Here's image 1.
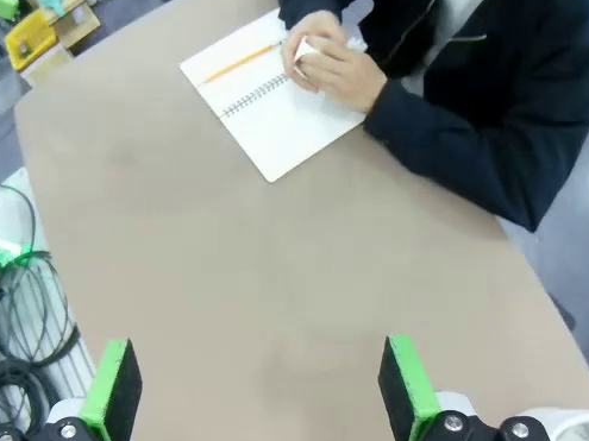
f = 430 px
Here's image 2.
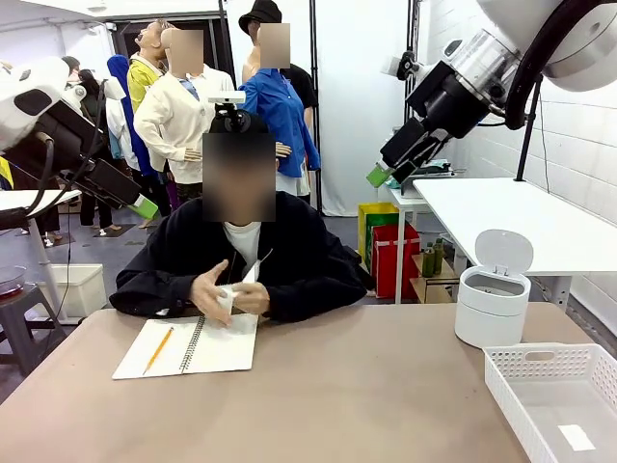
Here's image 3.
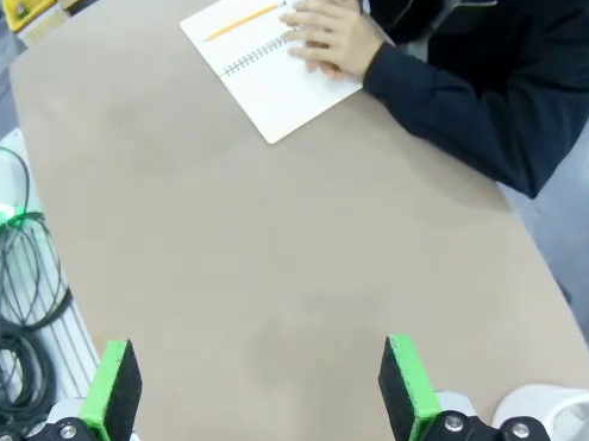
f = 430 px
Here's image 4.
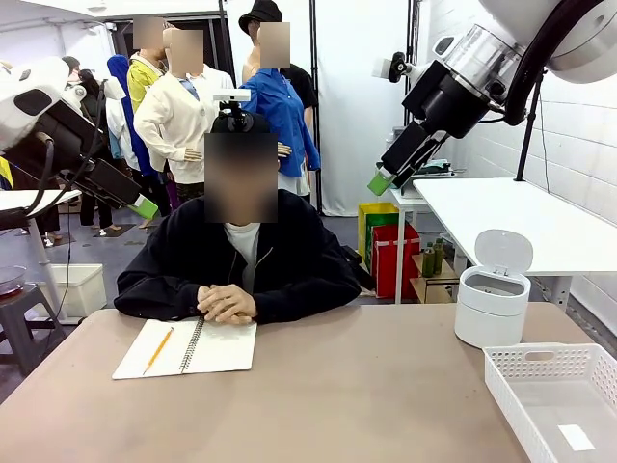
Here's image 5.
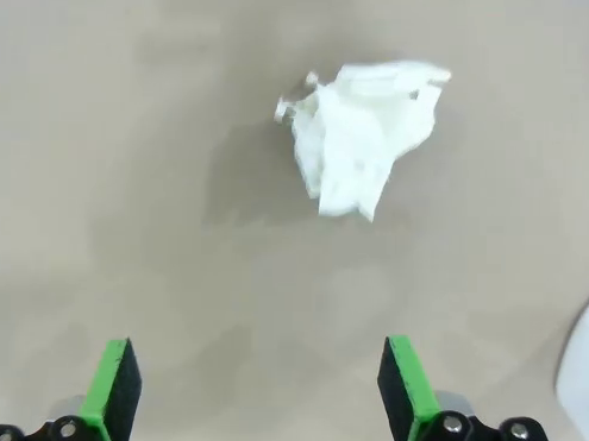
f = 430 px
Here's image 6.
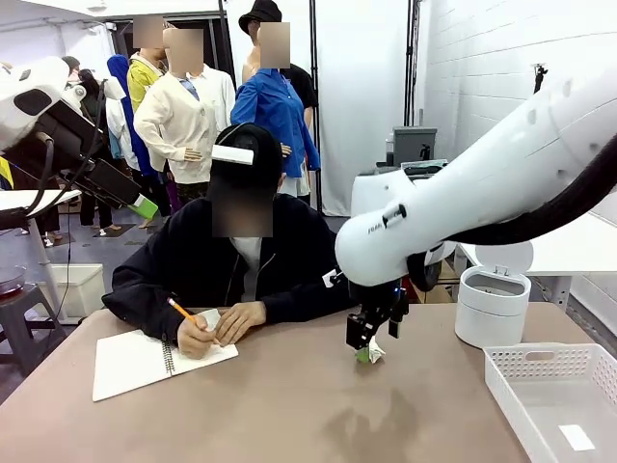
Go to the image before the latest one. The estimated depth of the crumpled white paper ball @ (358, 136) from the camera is 16 cm.
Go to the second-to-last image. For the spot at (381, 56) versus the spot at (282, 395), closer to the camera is the spot at (381, 56).
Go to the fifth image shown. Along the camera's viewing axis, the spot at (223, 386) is 23 cm out.
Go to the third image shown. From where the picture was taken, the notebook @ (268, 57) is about 62 cm away.
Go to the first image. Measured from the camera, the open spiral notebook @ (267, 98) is 65 cm away.
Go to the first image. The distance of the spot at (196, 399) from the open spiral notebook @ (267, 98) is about 45 cm.
